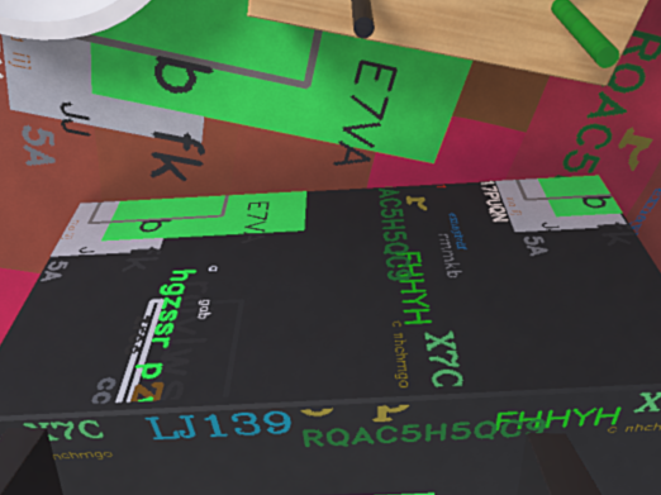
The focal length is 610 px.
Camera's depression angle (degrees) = 51°
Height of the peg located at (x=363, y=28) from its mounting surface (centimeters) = 3 cm
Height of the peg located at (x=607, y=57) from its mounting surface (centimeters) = 3 cm
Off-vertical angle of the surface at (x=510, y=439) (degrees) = 90°
